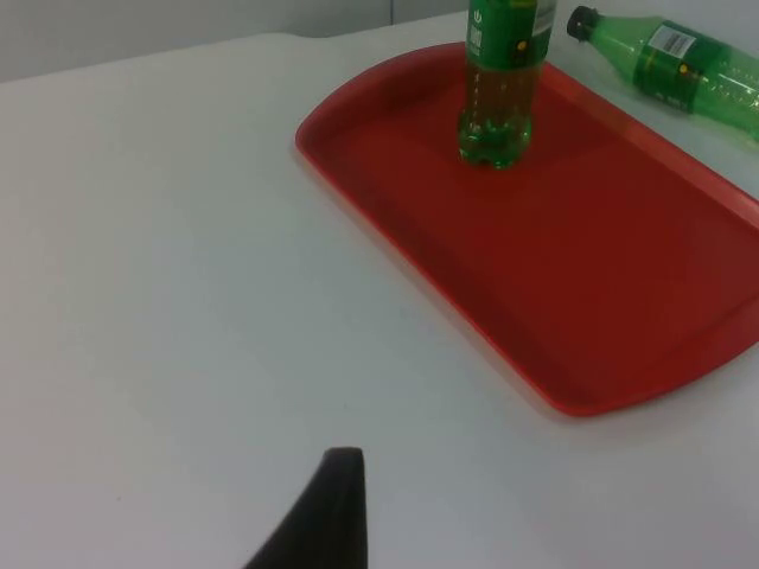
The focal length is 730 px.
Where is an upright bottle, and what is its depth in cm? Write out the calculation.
Location: (497, 83)
Edge pixels: (466, 79), (536, 85)
Size in pixels = sqrt((536 - 466)^2 + (85 - 79)^2) = 70 px
Actual size ≈ 5.3 cm
Distance = focal length * actual size / size in pixels = 730 * 5.3 / 70 = 55.3 cm
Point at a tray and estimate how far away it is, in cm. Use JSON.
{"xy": [617, 273], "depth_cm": 53.0}
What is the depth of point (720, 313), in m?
0.51
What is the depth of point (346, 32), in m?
0.78
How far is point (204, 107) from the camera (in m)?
0.66
